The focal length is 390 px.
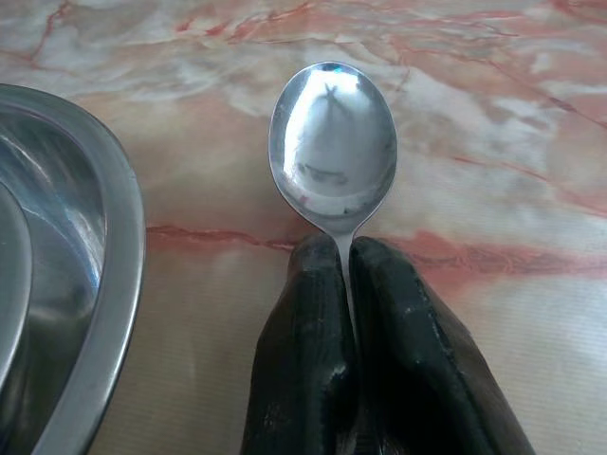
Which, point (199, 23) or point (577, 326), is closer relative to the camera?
point (577, 326)

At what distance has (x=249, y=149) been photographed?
0.493 feet

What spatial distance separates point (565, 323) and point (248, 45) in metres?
0.188

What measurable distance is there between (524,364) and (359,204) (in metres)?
0.064

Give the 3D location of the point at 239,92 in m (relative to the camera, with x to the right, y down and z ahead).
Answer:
(-0.029, -0.062, 0.177)

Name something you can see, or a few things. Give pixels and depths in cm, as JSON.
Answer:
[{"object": "spoon", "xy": [333, 148], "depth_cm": 12.7}]

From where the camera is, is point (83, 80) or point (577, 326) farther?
point (83, 80)

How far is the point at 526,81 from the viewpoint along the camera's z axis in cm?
16.8

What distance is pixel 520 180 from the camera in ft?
0.433

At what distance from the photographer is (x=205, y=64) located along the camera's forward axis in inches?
7.70

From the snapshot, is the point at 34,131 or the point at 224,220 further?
the point at 224,220

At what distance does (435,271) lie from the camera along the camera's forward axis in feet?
0.369

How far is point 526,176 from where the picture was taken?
0.437 ft

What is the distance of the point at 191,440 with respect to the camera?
0.089m

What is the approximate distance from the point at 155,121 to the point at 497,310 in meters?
0.150

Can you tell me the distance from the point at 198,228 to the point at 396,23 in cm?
16.4

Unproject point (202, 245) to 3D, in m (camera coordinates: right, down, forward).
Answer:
(-0.032, 0.006, 0.123)

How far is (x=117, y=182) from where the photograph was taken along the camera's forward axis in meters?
0.087
